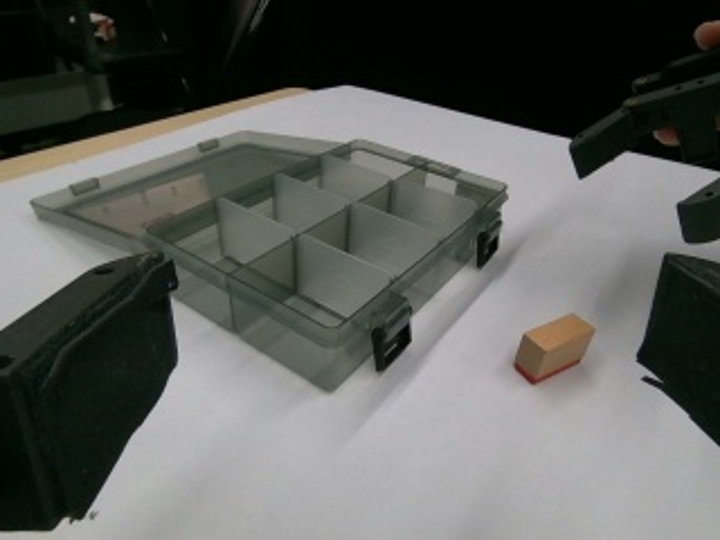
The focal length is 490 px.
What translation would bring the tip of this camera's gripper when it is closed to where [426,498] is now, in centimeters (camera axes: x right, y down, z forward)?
(1.2, 8.6, 7.6)

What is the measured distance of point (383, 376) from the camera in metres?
0.24

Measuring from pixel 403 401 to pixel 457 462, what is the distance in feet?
0.12

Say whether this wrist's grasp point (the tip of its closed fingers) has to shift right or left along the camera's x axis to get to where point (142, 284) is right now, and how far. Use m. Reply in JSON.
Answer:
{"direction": "left", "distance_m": 0.051}

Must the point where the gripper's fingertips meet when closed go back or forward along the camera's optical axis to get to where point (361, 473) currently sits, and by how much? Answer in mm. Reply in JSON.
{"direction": "forward", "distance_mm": 83}

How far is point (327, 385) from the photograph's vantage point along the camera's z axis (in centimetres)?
22.6

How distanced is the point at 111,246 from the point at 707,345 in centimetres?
31.7

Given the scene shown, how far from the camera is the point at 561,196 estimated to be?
42.5cm

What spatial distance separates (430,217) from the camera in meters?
0.32

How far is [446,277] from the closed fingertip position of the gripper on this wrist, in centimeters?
19.1

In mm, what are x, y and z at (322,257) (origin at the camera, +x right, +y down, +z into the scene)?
(-19, -6, 258)

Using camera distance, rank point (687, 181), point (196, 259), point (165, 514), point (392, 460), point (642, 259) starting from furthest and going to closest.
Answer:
point (687, 181) → point (642, 259) → point (196, 259) → point (392, 460) → point (165, 514)

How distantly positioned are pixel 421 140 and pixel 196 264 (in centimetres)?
34.4

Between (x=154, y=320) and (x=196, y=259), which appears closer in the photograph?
(x=154, y=320)

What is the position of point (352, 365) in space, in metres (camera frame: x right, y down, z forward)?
(-0.004, 0.045, 0.231)

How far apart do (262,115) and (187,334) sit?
0.37 meters

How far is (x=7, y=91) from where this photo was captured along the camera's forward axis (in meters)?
1.25

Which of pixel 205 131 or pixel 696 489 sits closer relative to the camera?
pixel 696 489

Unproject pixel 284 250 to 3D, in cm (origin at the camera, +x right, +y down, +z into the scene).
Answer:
(-3.9, -1.0, 25.8)

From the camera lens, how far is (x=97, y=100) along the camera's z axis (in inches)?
55.72

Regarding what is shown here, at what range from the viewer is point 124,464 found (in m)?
0.19

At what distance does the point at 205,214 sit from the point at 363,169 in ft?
0.37

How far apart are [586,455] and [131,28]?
1852mm

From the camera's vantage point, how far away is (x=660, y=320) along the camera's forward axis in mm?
86

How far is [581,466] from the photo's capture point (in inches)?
7.89

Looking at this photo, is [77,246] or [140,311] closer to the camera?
[140,311]

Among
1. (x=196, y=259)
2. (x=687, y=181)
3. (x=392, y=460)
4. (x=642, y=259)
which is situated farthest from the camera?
(x=687, y=181)
